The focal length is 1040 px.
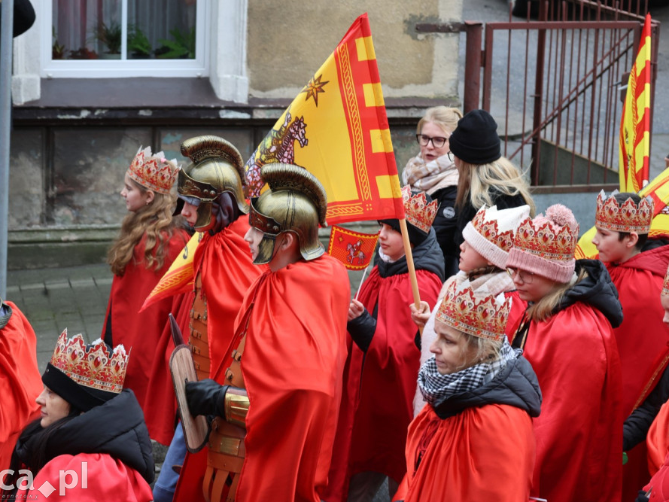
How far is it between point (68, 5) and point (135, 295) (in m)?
4.65

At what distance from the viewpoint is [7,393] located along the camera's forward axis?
14.7ft

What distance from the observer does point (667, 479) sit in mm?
3826

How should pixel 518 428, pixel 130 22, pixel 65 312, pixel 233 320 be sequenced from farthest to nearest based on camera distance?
pixel 130 22 > pixel 65 312 > pixel 233 320 > pixel 518 428

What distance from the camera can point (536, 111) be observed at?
1051cm

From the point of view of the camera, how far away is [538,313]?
4485mm

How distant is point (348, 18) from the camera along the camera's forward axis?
9686mm

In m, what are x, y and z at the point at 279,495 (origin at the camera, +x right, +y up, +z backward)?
(-0.22, -0.99, -4.19)

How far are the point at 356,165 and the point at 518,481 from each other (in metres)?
1.76

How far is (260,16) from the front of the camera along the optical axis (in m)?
9.44

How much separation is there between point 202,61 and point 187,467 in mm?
5985

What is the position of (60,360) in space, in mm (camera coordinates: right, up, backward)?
(-981, -391, -3701)

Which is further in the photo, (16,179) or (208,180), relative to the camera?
(16,179)

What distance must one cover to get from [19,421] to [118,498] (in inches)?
45.7

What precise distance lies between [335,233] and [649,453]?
208 centimetres

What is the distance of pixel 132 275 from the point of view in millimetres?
6085

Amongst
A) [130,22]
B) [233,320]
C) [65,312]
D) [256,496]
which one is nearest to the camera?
[256,496]

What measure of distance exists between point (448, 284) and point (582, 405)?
80 cm

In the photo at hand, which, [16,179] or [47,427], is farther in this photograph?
[16,179]

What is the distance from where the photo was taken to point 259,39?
9476mm

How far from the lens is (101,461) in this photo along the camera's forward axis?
3.57 metres

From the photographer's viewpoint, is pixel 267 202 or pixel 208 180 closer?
pixel 267 202

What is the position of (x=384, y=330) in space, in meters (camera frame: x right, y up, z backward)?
(0.25, -0.41, -5.29)
